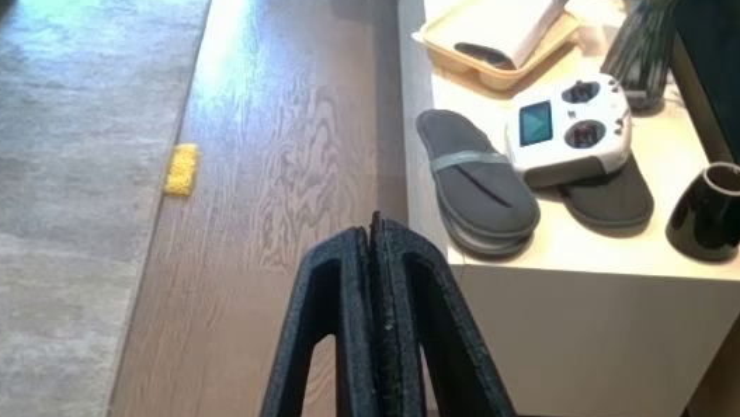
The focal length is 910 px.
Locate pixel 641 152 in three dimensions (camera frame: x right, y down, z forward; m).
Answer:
(0.370, -0.077, 1.294)

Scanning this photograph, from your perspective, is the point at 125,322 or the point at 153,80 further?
the point at 153,80

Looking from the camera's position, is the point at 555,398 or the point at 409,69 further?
the point at 409,69

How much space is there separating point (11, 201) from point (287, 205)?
0.525 m

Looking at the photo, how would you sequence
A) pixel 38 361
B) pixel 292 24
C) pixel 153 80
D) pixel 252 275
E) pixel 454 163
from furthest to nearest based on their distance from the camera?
pixel 292 24, pixel 153 80, pixel 252 275, pixel 38 361, pixel 454 163

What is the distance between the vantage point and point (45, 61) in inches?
80.24

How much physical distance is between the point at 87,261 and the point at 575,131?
0.876 meters

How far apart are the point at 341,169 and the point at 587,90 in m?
0.701

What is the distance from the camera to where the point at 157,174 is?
1776 millimetres

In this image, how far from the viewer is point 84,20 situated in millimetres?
2190

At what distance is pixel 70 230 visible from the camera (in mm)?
1630

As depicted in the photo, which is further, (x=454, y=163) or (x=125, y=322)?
(x=125, y=322)

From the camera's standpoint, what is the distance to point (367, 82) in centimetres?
211.1

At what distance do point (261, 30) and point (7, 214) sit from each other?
2.783 feet

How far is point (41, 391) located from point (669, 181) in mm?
968

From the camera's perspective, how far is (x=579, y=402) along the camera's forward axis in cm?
128.7

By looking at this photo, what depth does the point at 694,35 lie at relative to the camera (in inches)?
59.67

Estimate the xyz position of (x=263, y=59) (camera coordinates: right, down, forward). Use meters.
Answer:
(-0.259, -0.349, 2.141)

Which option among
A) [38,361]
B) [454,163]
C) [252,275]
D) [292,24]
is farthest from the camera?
[292,24]

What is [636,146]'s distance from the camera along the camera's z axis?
4.285ft

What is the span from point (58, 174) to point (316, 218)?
20.38 inches

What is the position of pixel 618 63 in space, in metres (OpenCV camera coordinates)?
(0.356, -0.209, 1.370)

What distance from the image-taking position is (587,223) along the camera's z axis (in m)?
1.158
